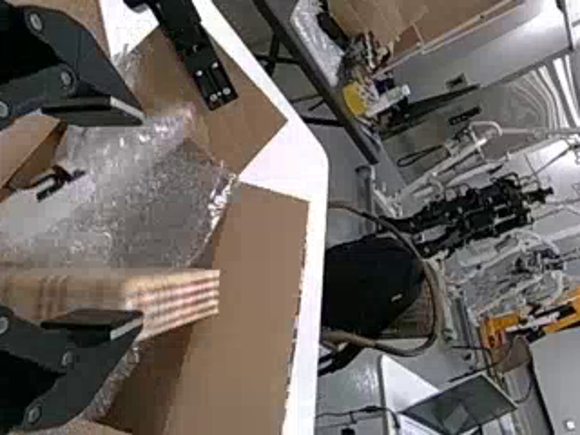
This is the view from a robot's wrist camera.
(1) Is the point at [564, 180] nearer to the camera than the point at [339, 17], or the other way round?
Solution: the point at [339, 17]
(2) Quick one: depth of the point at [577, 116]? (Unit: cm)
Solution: 426 cm
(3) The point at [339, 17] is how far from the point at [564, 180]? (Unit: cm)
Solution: 407 cm
